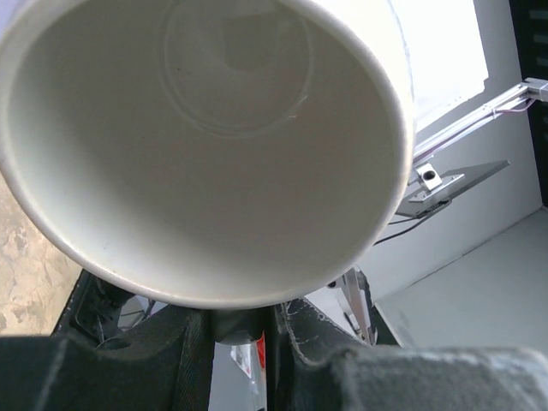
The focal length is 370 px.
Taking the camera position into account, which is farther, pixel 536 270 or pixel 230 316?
pixel 536 270

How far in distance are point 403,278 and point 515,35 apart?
200.9 cm

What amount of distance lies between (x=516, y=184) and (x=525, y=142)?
35.6cm

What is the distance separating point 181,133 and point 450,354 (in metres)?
0.106

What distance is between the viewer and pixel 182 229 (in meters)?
0.108

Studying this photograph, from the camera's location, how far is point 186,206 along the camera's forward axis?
112 mm

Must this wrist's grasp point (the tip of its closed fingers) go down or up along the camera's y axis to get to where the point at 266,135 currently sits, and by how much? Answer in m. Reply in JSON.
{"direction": "up", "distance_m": 0.050}

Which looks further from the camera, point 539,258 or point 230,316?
point 539,258

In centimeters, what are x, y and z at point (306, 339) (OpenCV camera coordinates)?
(0.7, 2.8, 7.8)

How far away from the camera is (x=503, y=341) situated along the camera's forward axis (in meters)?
2.581

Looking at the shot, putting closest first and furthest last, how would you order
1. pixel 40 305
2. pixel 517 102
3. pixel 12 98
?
pixel 12 98 < pixel 40 305 < pixel 517 102

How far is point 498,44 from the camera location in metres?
2.465

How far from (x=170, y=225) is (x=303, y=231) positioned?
0.127 ft

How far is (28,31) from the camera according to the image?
60mm

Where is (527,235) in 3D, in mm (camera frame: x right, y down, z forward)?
(2118, 254, 3085)

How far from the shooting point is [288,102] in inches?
4.91

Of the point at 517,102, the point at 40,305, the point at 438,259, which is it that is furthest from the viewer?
the point at 438,259

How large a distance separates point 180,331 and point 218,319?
2.7 centimetres

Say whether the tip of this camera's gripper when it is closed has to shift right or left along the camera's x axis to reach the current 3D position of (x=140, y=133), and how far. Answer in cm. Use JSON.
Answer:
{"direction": "left", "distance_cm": 2.9}

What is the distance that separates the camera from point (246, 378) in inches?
34.76

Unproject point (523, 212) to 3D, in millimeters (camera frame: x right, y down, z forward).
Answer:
(2157, 64, 3198)

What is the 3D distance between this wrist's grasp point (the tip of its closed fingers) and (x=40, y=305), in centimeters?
42.1

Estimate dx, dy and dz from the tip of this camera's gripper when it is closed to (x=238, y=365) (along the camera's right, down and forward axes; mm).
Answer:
(-75, 358, 730)

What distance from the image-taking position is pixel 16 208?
49.8cm

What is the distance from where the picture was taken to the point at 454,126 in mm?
866

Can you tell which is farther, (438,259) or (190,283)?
(438,259)

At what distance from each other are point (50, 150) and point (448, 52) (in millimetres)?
1003
